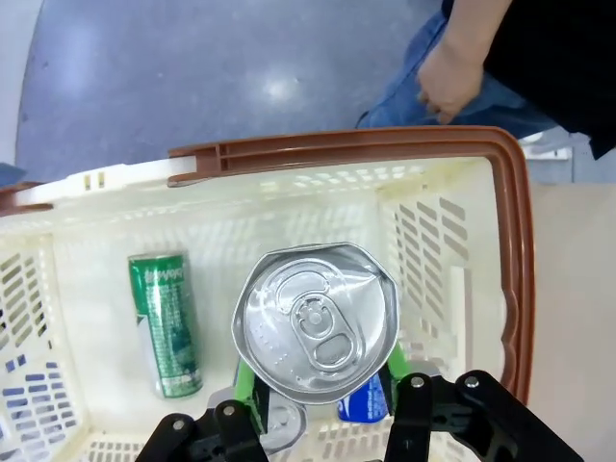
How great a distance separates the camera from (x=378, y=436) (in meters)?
0.290

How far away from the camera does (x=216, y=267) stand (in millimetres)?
323

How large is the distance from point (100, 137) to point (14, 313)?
987 millimetres

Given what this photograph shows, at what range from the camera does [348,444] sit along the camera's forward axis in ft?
0.938

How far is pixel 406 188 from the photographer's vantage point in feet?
0.888

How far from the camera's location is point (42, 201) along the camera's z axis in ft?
0.420

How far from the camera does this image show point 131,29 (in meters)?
1.013

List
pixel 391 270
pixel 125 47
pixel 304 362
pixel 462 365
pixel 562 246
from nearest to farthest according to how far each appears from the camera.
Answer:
pixel 304 362 → pixel 462 365 → pixel 391 270 → pixel 562 246 → pixel 125 47

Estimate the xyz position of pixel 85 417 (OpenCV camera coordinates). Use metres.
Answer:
(-0.251, 0.207, 0.312)

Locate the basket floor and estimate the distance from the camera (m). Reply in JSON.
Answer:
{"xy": [96, 318], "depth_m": 0.314}

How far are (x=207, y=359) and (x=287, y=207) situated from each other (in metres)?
0.170

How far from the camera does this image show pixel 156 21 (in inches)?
40.11

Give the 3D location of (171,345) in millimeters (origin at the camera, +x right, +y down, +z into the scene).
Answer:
(-111, 91, 276)

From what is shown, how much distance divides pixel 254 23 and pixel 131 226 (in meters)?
1.042

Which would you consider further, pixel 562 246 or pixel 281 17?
pixel 281 17

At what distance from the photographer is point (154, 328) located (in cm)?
27.1

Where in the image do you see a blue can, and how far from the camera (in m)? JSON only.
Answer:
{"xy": [366, 400], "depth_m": 0.286}

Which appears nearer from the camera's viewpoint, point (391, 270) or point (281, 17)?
point (391, 270)

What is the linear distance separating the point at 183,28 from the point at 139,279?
3.686 ft
